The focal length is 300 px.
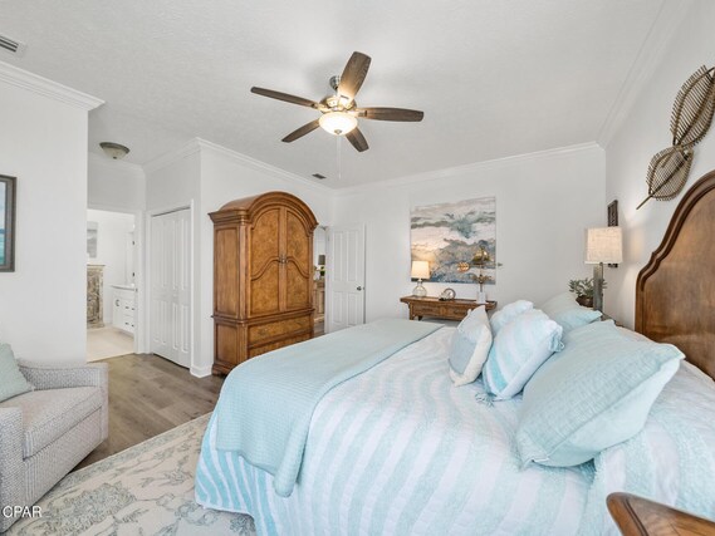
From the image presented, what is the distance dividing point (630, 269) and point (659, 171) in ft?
2.69

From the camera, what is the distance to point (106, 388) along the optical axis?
2.07 meters

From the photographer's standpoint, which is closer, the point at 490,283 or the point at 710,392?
the point at 710,392

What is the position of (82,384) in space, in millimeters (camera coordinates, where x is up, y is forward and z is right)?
(-783, 2004, -1844)

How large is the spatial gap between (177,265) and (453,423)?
3.72 meters

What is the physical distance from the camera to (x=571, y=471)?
3.01 feet

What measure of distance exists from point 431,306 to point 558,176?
7.03 ft

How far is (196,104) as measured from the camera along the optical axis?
2575 mm

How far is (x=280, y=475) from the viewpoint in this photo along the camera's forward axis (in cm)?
118

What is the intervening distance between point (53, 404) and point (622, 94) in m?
4.39

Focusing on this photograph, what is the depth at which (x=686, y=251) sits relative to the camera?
1.39m

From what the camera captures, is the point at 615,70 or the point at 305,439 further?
the point at 615,70

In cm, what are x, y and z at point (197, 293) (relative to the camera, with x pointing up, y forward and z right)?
(-29, 344, -183)

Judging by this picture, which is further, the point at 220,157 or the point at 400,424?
the point at 220,157

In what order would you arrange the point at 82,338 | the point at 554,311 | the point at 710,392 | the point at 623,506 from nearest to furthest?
1. the point at 623,506
2. the point at 710,392
3. the point at 554,311
4. the point at 82,338

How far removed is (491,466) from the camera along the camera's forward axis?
3.09ft

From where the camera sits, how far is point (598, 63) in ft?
6.71

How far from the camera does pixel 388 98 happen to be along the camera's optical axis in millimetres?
2449

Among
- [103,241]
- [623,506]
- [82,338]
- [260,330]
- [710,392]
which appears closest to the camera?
[623,506]

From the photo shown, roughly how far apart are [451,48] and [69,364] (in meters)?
3.28

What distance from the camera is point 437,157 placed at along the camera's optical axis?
12.3ft

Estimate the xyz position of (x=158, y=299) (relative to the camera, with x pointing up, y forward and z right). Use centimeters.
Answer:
(-42, 399, -264)

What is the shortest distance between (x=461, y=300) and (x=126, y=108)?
4.11 m
